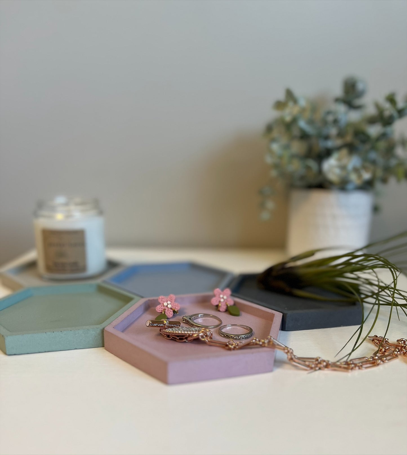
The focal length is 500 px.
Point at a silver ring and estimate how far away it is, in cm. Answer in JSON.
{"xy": [200, 316], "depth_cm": 31.1}
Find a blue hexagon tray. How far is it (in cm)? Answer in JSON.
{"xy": [169, 279], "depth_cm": 39.8}
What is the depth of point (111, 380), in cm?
26.0
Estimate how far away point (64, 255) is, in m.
0.368
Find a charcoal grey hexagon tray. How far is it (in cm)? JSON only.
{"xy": [298, 306], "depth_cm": 32.7}
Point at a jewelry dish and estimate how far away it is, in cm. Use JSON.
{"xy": [191, 354], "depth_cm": 26.6}
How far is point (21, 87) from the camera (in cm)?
33.9
